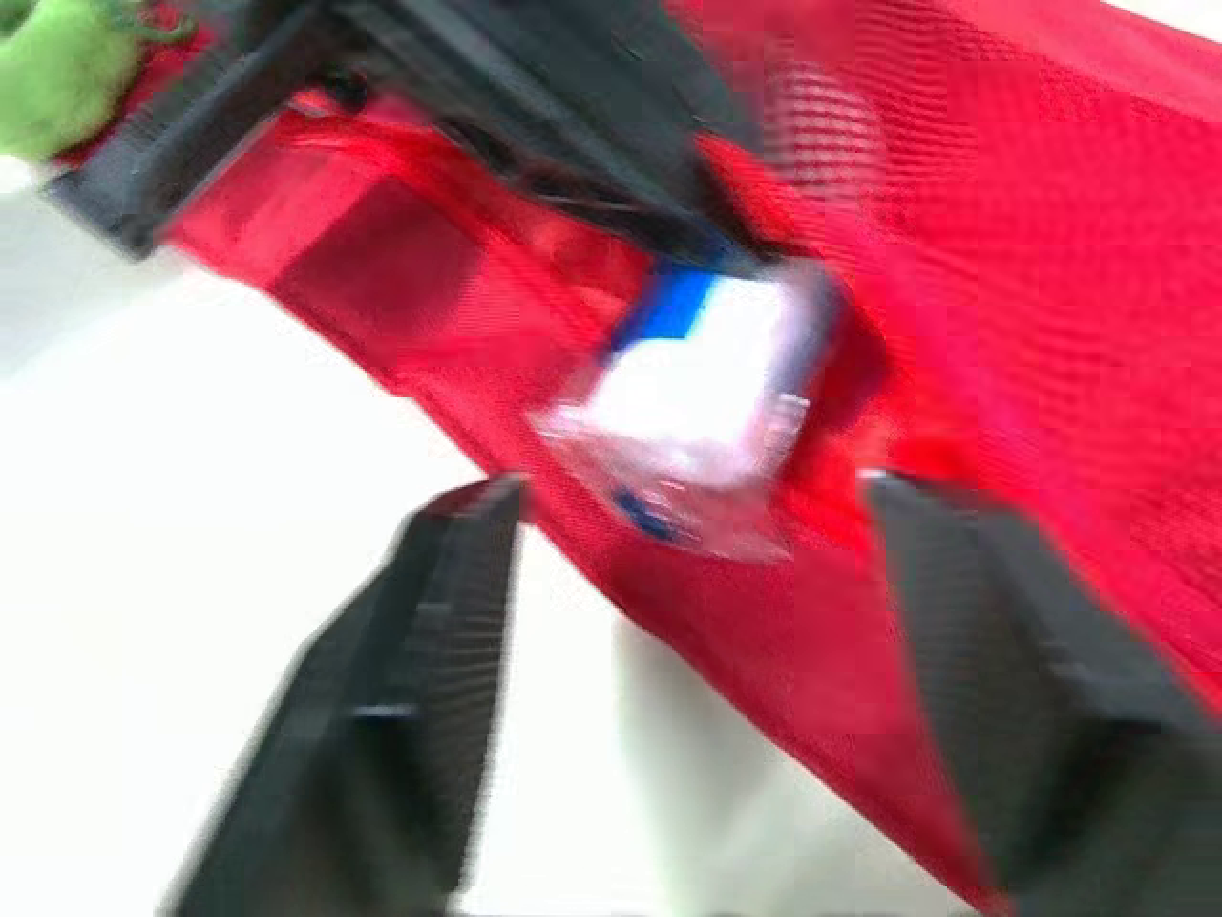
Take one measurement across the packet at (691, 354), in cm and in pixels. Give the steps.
Physical size ≈ 5.1 cm
Opposite edges: (646, 535), (719, 246)
Size in pixels = √((719 - 646)² + (535 - 246)²) = 298 px
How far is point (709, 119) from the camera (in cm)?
11.6
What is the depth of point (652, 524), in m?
0.133
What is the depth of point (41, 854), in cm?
12.4
